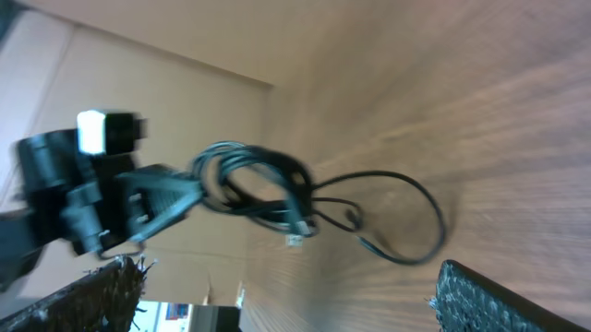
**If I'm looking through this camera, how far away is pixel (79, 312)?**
around 6.6 cm

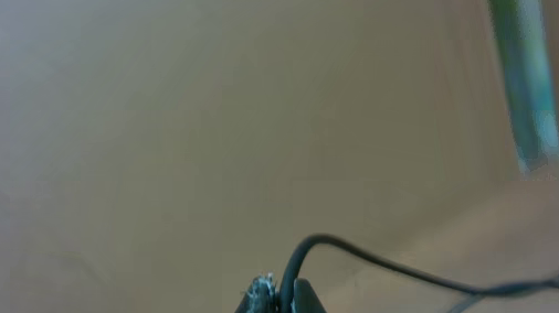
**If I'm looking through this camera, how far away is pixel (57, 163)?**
around 46.0 cm

